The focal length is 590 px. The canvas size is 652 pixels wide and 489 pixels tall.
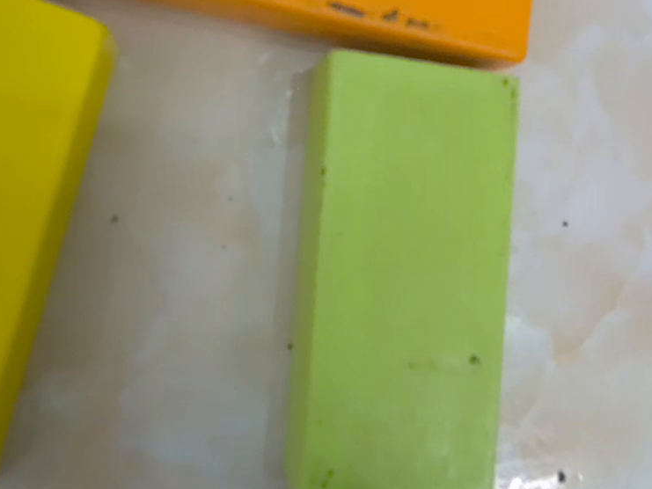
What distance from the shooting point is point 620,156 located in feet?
0.347

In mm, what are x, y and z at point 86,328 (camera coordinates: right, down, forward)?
(-33, 11, 90)

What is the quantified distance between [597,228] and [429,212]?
4.3 cm

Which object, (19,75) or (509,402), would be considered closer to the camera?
(19,75)

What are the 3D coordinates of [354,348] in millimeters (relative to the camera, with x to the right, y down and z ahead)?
(4, 13, 83)

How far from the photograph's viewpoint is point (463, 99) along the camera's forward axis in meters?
0.082

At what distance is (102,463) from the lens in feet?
0.302

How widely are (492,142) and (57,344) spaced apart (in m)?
0.068

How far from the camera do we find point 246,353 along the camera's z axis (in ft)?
0.311

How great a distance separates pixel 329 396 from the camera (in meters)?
0.083

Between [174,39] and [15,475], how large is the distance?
0.202 ft

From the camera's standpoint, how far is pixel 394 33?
0.080 metres

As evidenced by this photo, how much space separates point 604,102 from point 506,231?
1.52 inches

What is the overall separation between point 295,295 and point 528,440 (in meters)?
0.050

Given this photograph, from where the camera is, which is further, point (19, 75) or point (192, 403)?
point (192, 403)

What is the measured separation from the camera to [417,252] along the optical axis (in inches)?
3.28

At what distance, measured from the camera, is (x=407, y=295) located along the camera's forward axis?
0.084 meters

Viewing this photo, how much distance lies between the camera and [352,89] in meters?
0.079

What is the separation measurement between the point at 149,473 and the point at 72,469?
0.034ft

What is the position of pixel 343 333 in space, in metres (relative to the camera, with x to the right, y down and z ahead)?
(0.003, 0.011, 0.082)
